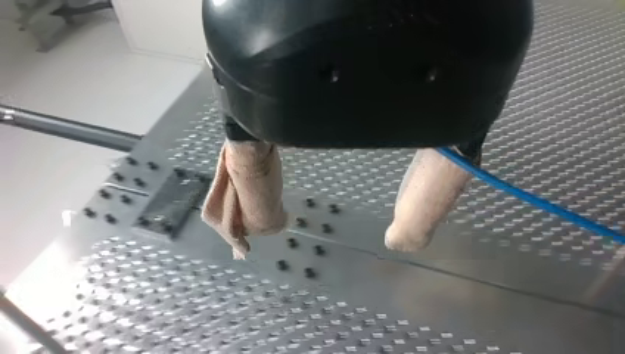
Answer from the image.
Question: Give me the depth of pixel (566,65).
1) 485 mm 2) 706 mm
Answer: 2

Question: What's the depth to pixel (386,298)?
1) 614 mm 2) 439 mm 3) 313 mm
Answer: 2

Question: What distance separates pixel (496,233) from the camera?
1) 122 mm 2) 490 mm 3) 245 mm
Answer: 2

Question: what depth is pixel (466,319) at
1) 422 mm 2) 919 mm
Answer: 1

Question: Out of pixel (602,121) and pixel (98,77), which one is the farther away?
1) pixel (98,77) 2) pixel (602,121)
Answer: 1

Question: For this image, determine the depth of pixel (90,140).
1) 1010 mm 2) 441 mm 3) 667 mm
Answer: 3

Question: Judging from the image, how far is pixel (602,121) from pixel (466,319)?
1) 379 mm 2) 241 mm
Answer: 1

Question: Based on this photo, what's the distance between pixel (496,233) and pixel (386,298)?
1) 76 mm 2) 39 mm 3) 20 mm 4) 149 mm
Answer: 4

